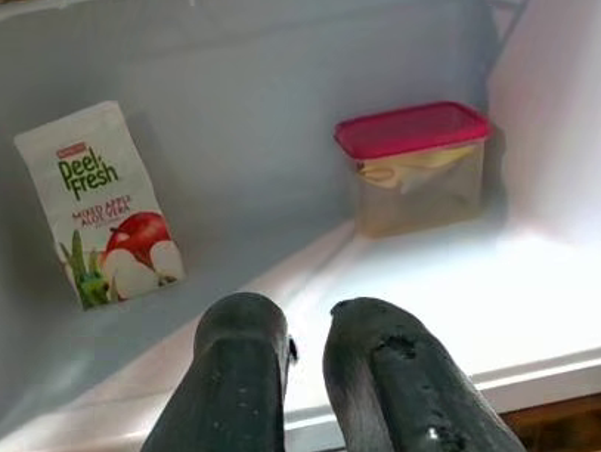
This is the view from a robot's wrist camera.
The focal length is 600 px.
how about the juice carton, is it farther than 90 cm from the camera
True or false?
false

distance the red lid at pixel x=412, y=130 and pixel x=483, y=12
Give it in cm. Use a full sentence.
Measured point to point, the red lid at pixel x=412, y=130 and pixel x=483, y=12 are 8.7 cm apart.

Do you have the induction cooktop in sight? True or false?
false

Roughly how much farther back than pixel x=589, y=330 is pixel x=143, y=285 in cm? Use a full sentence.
Behind pixel x=589, y=330, at a greater camera distance, sits pixel x=143, y=285, by 7.9 cm.

